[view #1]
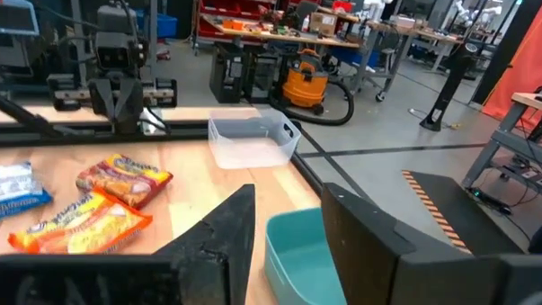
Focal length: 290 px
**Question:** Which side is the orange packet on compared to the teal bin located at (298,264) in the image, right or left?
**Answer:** left

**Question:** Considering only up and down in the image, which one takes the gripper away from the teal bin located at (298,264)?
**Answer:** up

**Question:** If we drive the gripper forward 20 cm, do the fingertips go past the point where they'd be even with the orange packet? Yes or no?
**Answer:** no

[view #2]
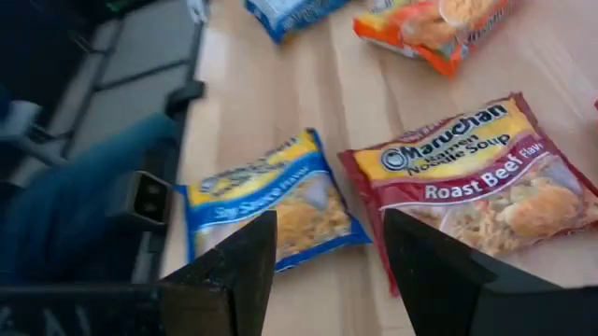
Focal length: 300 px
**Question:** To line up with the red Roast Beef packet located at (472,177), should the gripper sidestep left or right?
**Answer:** right

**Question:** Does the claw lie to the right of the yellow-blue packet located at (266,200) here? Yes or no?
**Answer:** yes

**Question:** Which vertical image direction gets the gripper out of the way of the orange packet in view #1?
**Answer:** up

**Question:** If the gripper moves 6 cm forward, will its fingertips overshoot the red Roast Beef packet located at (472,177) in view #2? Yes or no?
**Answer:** no

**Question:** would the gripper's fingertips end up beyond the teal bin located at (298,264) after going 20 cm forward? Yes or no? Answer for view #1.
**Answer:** no

